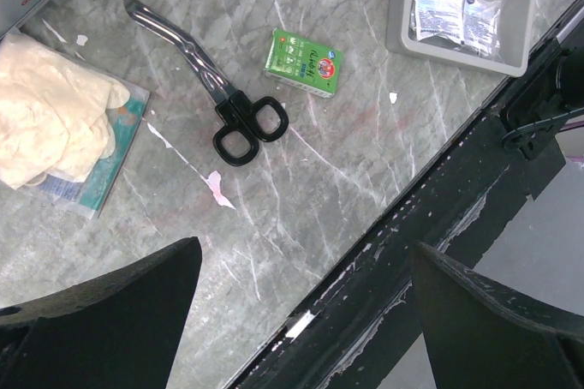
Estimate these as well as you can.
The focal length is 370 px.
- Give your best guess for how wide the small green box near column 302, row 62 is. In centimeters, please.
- 3.7 cm
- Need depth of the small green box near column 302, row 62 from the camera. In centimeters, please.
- 28.0 cm
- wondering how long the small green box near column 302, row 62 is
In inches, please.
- 2.2 in
